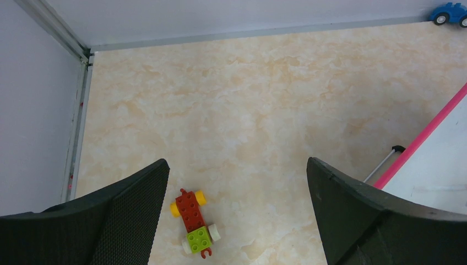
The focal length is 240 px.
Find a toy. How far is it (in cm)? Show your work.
Pixel: (201, 236)
Edges: (181, 188), (205, 251)
Size in the image = sqrt((205 - 181)^2 + (251 - 188)^2) = 67 px
Physical size: about 11.1 cm
Distance = focal length * physical size / size in the image = 240 * 11.1 / 67 = 39.8 cm
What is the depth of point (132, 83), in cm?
53.1
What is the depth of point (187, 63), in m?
0.547
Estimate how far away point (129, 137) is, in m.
0.487
